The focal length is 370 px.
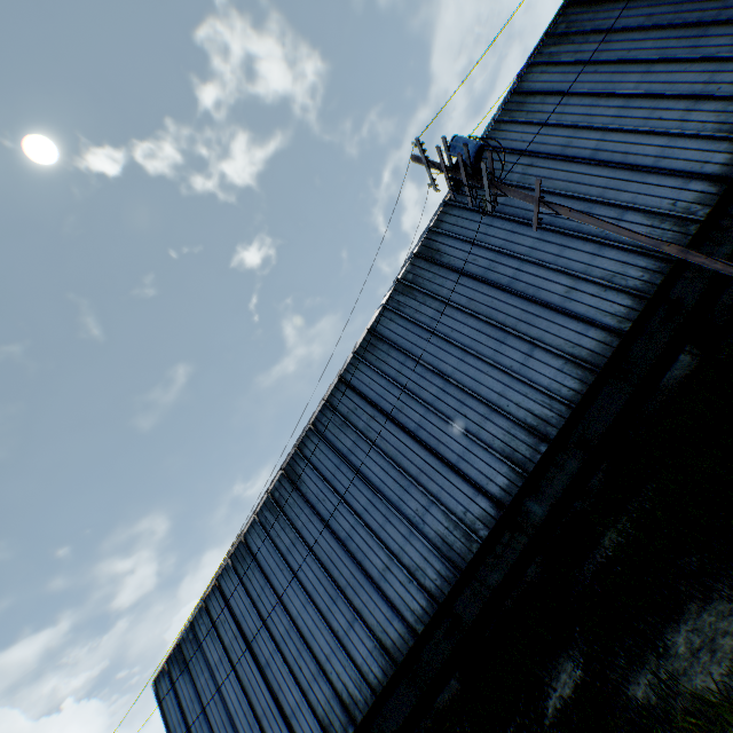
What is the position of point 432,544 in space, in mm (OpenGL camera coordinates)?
(2531, -6845, -14086)

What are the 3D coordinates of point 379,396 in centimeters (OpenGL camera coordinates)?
(61, -142, -1709)

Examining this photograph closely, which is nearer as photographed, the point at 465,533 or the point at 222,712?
the point at 465,533

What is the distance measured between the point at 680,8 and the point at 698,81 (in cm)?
368

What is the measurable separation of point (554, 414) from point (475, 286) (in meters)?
6.18

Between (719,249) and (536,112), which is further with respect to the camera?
(536,112)

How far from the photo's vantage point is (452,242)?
17000mm

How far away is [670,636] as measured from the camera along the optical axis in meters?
5.35

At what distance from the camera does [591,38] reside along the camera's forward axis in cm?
1574

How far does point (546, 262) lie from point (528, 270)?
70cm

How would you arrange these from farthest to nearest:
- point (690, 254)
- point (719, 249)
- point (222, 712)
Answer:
point (222, 712) > point (719, 249) > point (690, 254)

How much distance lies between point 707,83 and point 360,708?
26.1 meters

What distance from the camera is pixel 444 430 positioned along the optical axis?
14953 mm

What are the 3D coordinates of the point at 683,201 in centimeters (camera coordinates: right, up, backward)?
(1070, 559, -1238)

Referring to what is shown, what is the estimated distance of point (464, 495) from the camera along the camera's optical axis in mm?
13891

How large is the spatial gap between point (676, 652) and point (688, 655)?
278 millimetres

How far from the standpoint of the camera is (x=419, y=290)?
17359 mm

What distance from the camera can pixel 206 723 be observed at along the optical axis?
17.8 metres

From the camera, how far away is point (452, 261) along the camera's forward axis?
659 inches

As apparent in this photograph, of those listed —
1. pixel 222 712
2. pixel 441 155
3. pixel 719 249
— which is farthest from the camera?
pixel 222 712

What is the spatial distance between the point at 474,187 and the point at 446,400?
817 centimetres

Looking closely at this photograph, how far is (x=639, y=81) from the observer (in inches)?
558

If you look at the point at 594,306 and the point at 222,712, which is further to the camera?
the point at 222,712
